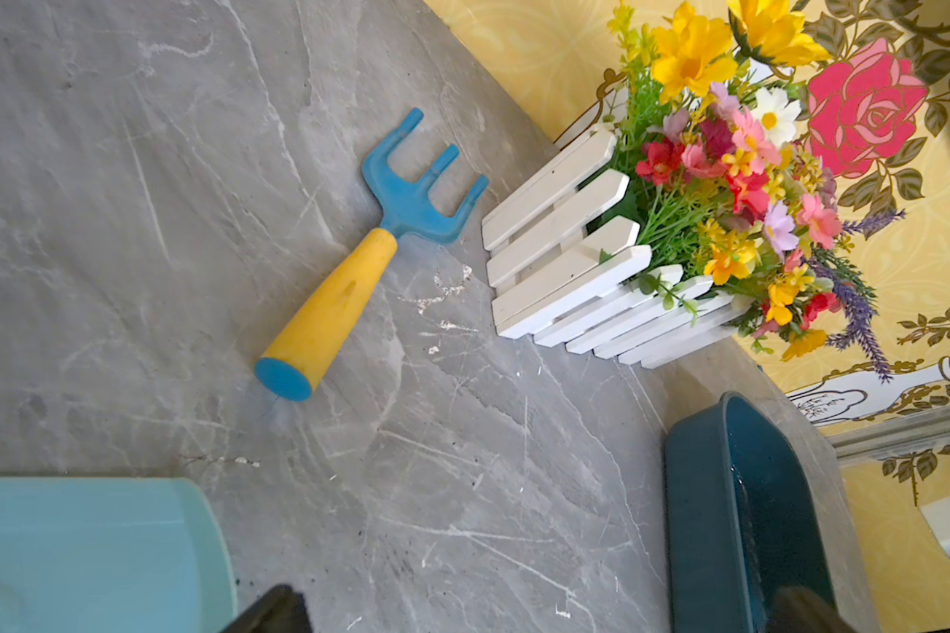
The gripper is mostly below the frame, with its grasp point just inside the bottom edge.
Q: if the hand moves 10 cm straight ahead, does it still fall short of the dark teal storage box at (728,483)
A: yep
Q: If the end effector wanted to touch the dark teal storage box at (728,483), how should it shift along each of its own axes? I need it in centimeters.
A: right by 14.4 cm, down by 16.1 cm, forward by 21.1 cm
